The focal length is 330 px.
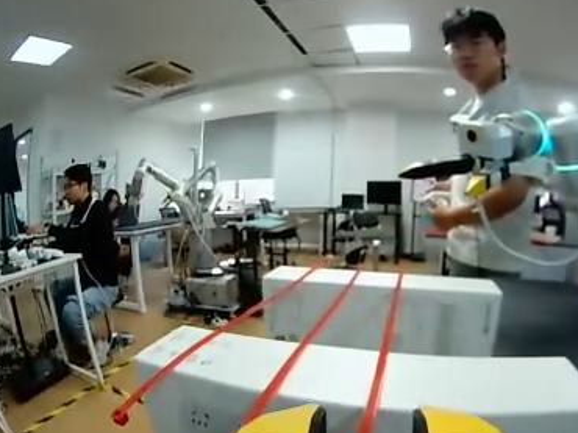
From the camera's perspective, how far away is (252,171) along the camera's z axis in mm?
6003

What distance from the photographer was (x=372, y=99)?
186.05 inches

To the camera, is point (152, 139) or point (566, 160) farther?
point (152, 139)

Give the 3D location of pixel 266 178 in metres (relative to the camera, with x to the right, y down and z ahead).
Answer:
(-0.417, -0.668, 5.899)

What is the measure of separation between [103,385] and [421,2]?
3445mm

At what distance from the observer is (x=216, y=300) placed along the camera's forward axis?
261.8 centimetres

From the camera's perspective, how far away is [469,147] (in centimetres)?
50.8

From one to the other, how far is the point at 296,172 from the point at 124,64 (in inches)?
131.94

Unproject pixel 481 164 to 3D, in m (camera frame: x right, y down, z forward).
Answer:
(0.325, -0.100, 0.498)

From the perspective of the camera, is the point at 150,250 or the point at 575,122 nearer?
the point at 575,122

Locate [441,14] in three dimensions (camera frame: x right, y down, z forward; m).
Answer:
(1.151, -1.812, 2.266)

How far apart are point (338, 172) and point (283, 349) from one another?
206.30 inches

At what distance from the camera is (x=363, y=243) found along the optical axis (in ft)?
10.292

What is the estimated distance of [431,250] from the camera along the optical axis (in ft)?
15.183

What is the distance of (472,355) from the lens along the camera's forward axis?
0.308 metres

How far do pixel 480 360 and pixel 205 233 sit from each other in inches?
115.96

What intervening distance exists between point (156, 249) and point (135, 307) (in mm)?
2523

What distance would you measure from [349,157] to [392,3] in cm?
310.1

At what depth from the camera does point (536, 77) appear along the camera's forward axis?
2.931m

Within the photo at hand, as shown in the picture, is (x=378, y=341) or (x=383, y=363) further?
(x=378, y=341)

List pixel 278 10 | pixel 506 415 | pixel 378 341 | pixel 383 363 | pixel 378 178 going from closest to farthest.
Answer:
pixel 506 415, pixel 383 363, pixel 378 341, pixel 278 10, pixel 378 178

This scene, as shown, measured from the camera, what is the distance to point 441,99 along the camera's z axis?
4.297 meters

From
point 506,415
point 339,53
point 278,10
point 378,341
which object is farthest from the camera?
point 339,53
